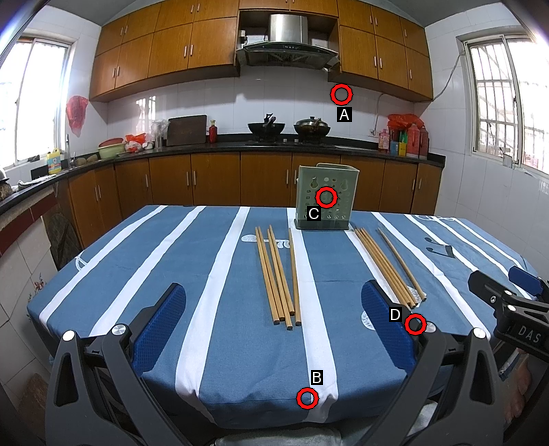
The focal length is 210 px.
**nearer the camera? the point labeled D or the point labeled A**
the point labeled D

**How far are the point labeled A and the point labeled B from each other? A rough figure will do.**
237 cm

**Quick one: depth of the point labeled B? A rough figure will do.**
14 cm

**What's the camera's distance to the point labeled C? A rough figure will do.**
46 cm

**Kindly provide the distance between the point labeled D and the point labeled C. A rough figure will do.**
41 cm

